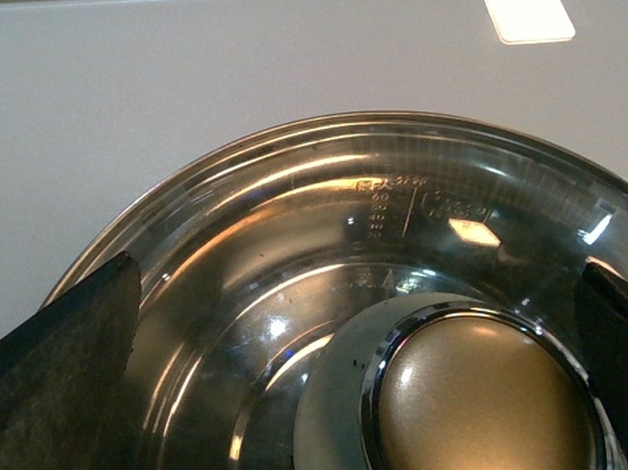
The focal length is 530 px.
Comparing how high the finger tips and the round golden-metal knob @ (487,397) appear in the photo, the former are higher.
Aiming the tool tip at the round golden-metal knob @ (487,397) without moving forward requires 0.9 in to the right and 0.5 in down.
